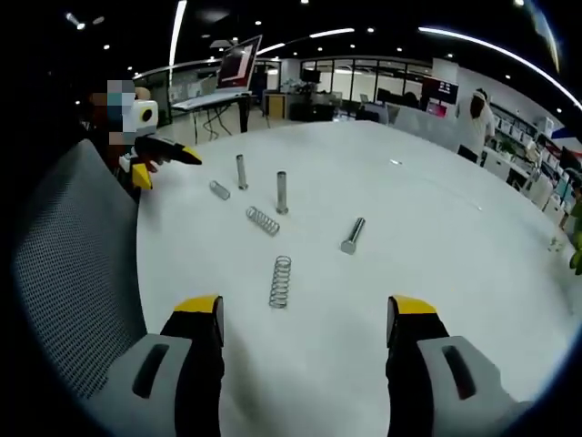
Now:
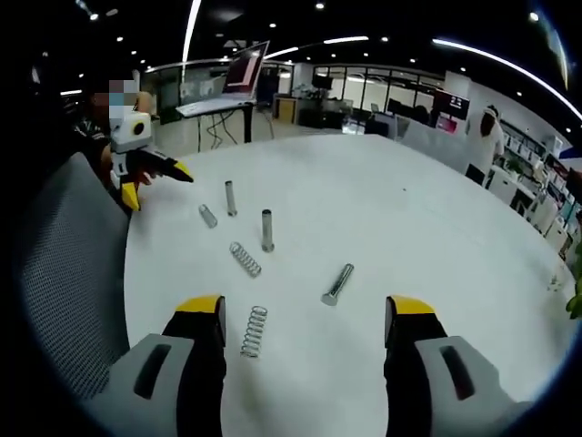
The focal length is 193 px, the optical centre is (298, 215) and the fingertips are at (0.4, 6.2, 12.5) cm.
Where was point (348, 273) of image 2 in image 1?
[361, 224]
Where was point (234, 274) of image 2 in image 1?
[252, 235]
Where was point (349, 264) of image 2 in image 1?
[361, 218]
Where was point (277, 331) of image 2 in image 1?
[299, 286]
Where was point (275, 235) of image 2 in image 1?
[288, 199]
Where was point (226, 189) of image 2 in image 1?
[238, 163]
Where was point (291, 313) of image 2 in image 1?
[313, 262]
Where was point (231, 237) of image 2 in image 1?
[245, 205]
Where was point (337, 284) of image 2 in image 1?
[353, 232]
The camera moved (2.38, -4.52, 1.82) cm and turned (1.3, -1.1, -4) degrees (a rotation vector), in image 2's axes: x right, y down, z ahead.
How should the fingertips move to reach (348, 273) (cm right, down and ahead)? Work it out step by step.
Same point in image 1: (361, 224)
Lens distortion: small
Corrected for the turn = (361, 224) rotated by (-1.3, 1.1, 4) degrees = (364, 233)
Parallax in y = 233 - 273 = -40 px
Pixels from centre = 233 - 215 = 18 px
Depth = (focal length * move down - pixels from centre * move ahead) / parallax = (193 * (-4.52) - 18 * 1.82) / (-40) = (-872.36 - 32.76) / (-40) = -905.12 / (-40) = 22.6 cm
Right of the camera: about 6.3 cm
Down from the camera: about 7.3 cm
From the fingertips = (right, down, depth) - fingertips = (6.3, 7.3, 22.6) - (0.4, 6.2, 12.5) = (5.9, 1.1, 10.1) cm
Between the fingers? no
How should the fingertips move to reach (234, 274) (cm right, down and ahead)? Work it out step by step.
Same point in image 1: (252, 235)
Lens distortion: too large to triangulate
Depth: about 21.6 cm
Right of the camera: about -7.8 cm
Down from the camera: about 7.1 cm
From the fingertips = (right, down, depth) - fingertips = (-7.8, 7.1, 21.6) - (0.4, 6.2, 12.5) = (-8.2, 0.9, 9.1) cm
Between the fingers? no
